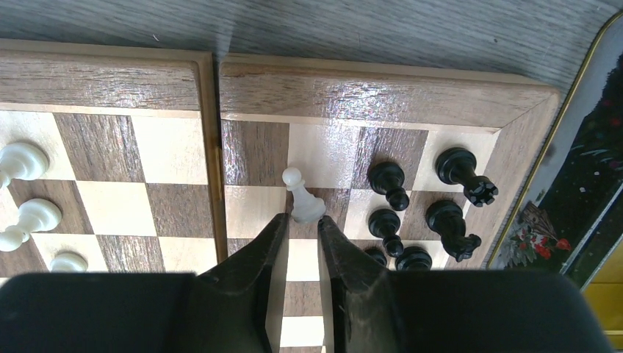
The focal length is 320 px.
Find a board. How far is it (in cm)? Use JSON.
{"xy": [325, 117], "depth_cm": 13.0}
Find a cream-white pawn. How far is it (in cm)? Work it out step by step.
Location: (24, 163)
Endpoints: (16, 143), (25, 179)
Apparent span = √((25 - 16)² + (179 - 143)²) = 37 px
Real span ≈ 1.5 cm
Distance = focal length × real span / apparent span = 320 × 1.5 / 37 = 13.0 cm
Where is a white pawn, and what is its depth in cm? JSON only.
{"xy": [310, 209], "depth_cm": 14.7}
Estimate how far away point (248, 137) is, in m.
0.132
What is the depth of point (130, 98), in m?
0.120
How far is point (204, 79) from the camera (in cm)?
12.5
